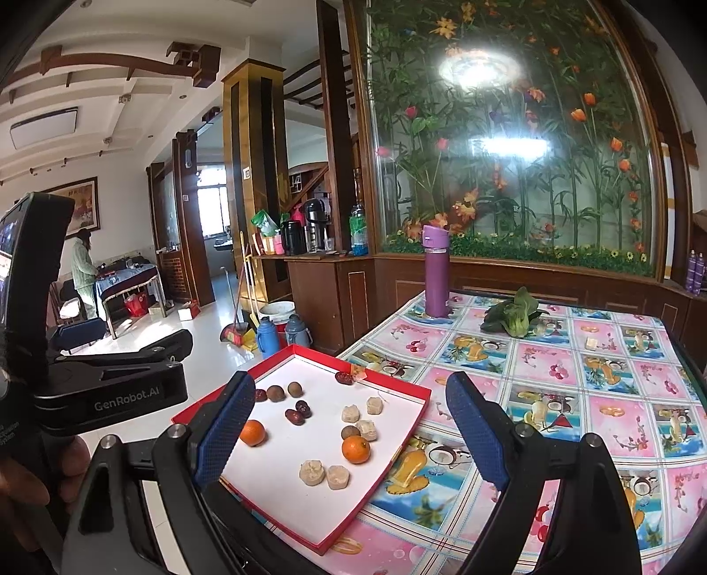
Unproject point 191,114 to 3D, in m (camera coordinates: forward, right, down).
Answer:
(2.361, -1.973, -2.288)

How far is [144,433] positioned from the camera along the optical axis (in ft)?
3.648

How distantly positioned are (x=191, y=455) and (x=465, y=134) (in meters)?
1.604

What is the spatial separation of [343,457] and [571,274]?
4.502 feet

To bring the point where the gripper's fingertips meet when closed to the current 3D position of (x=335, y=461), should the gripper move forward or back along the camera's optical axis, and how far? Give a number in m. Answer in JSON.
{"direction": "forward", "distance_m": 0.144}

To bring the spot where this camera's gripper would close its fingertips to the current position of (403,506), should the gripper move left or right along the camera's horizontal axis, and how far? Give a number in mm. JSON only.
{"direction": "right", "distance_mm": 53}

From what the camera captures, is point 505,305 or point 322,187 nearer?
point 505,305

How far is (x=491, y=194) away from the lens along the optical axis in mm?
1229

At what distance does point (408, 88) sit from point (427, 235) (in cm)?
126.8

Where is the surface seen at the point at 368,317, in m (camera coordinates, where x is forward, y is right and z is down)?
(1.777, 0.121, 0.119)

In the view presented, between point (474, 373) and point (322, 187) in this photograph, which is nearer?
point (474, 373)

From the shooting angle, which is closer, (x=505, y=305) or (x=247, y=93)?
(x=505, y=305)

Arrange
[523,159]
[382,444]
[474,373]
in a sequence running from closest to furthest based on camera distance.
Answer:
[382,444], [474,373], [523,159]

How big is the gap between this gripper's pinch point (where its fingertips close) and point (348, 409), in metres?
0.238

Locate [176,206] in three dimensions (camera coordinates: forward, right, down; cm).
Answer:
(300.8, -235.8, -125.4)

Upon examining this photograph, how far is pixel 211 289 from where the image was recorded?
348.3 centimetres

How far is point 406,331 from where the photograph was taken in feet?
1.956

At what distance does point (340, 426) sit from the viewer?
32.8 centimetres

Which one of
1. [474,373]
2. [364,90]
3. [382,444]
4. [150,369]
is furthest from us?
[364,90]

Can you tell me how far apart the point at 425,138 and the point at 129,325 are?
4000mm

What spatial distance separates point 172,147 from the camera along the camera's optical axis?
9.036 ft

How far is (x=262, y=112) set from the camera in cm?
184.8

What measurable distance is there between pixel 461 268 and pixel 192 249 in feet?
10.814

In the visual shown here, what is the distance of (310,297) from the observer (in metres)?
1.834

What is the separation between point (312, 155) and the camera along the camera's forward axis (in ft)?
17.404

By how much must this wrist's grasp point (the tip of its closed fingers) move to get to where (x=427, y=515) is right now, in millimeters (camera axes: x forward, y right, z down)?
(67, 75, 175)

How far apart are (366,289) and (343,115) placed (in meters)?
1.216
